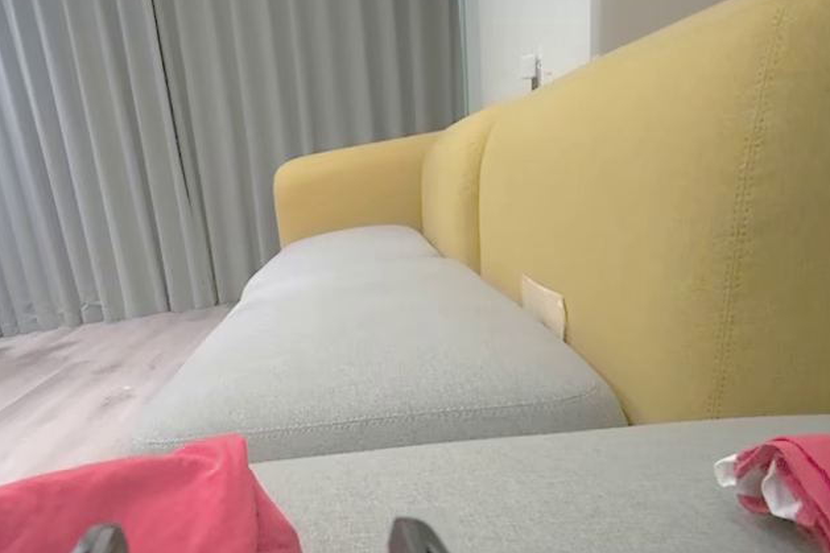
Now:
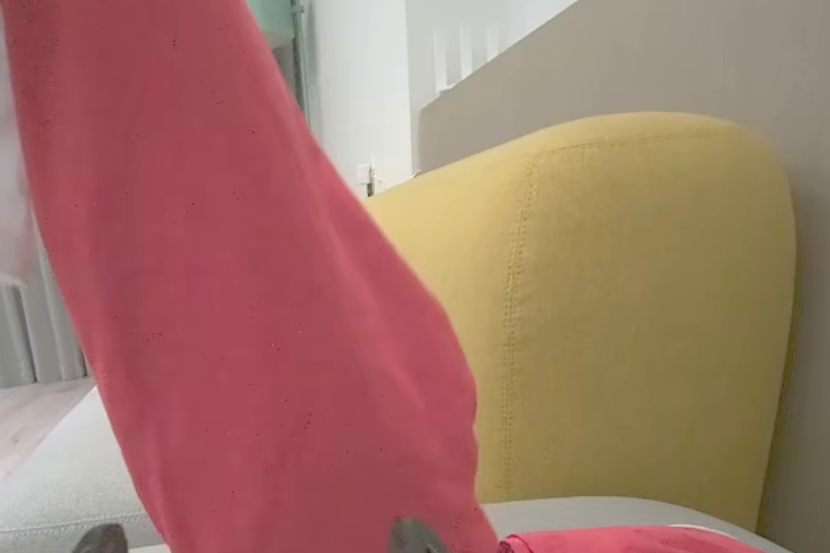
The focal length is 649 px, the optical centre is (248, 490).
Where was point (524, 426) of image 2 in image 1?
[747, 333]
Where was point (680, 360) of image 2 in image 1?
out of view
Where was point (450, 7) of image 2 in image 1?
out of view
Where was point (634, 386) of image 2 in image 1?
out of view
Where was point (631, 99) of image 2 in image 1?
out of view
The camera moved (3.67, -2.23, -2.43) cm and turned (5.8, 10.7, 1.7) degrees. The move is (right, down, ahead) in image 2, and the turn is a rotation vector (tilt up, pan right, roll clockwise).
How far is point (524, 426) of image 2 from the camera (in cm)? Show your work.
Same point in image 1: (747, 333)
Lens distortion: too large to triangulate
Depth ≈ 64.1 cm
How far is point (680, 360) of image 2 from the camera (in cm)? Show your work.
Same point in image 1: out of view, so can't triangulate
Depth ≈ 60.6 cm
